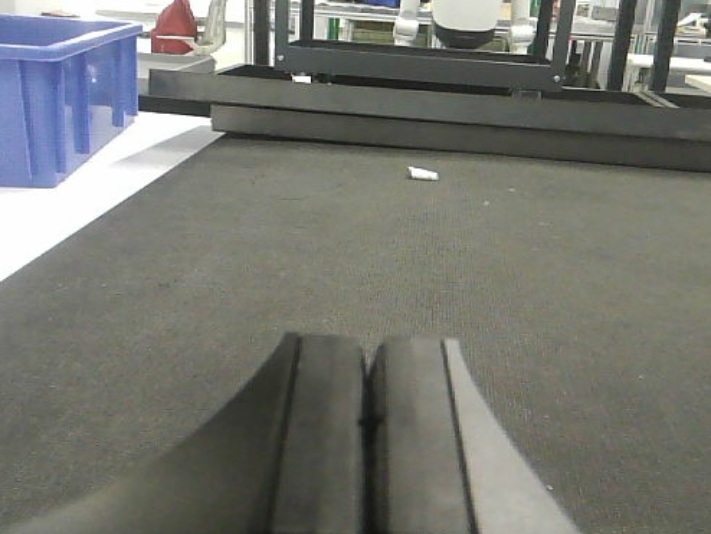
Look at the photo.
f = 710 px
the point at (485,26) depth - 251.8 cm.
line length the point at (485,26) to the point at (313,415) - 262.4 cm.
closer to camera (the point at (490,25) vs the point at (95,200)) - The point at (95,200).
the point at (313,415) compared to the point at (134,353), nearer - The point at (313,415).
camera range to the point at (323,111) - 95.1 cm.
